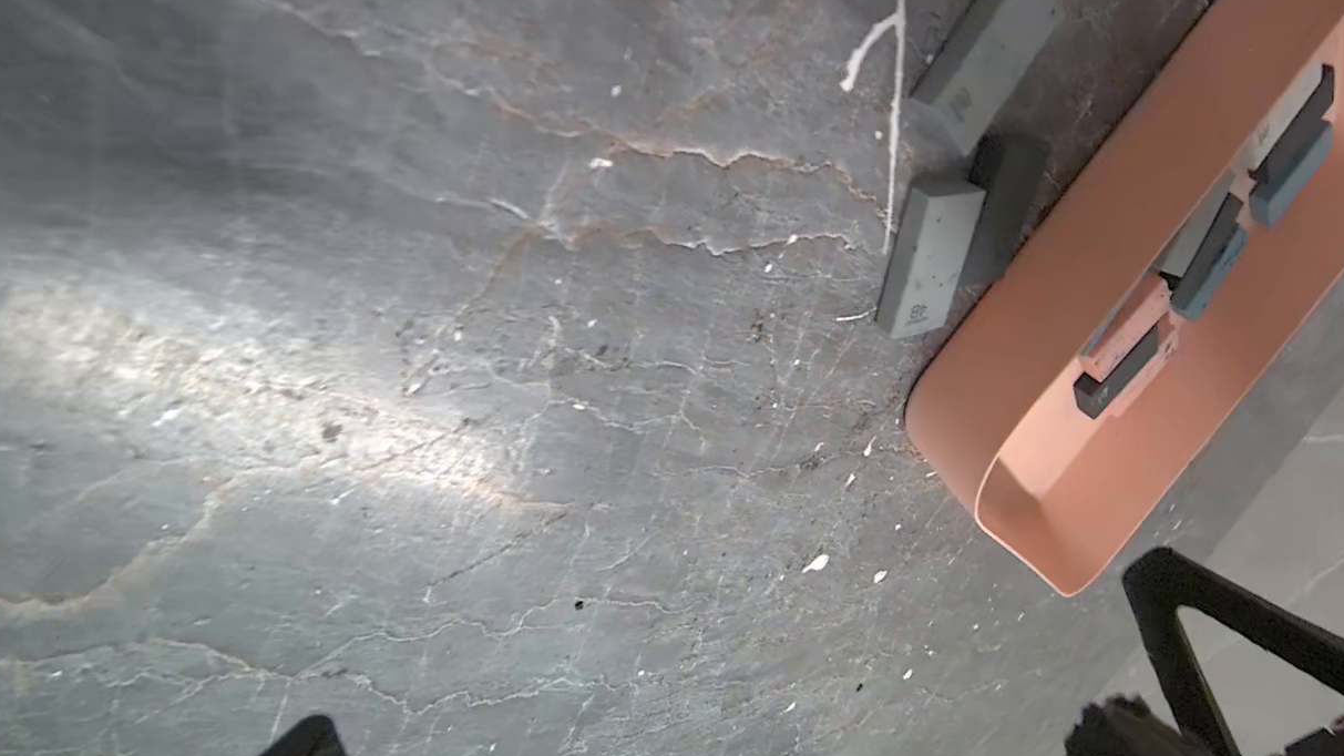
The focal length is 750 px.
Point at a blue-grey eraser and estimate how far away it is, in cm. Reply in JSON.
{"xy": [1282, 183], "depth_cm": 34.8}
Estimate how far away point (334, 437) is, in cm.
15.3
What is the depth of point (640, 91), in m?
0.155
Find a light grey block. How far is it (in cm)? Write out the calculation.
Location: (942, 211)
Edge pixels: (904, 337), (950, 181)
Size in the image = sqrt((950 - 904)**2 + (337 - 181)**2) = 163 px
Physical size ~ 4.6 cm
Depth = focal length * physical size / size in the image = 750 * 4.6 / 163 = 21.2 cm
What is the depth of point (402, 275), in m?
0.145
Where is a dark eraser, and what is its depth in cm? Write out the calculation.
Location: (1008, 169)
Edge pixels: (982, 283), (1015, 134)
Size in the image = sqrt((1015 - 982)**2 + (283 - 134)**2) = 153 px
Physical size ~ 4.6 cm
Depth = focal length * physical size / size in the image = 750 * 4.6 / 153 = 22.5 cm
